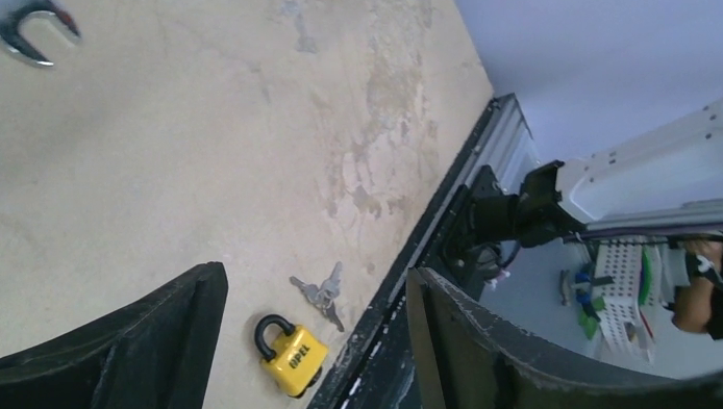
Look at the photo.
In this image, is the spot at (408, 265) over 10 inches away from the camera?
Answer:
yep
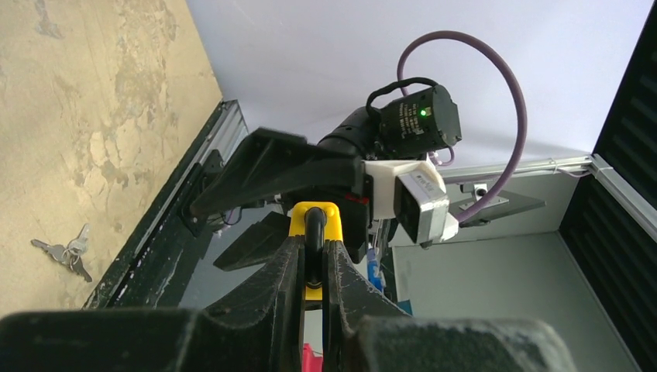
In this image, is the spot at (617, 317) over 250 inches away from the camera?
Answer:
nope
